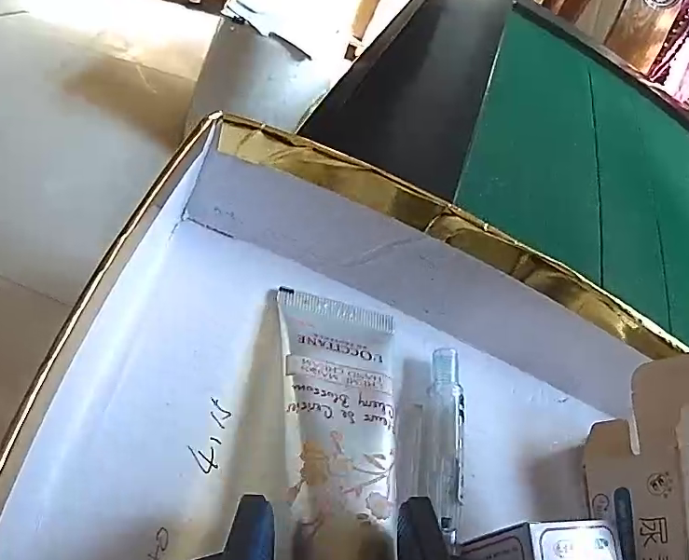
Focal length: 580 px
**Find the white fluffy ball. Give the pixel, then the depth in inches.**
This image doesn't seem to have a white fluffy ball in it.

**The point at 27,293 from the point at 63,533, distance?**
It comes to 39.1 inches.

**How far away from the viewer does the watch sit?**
I can't find the watch in this picture.

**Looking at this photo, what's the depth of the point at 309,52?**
Maybe 42.4 inches.

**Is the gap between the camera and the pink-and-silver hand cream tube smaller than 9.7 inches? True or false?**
True.

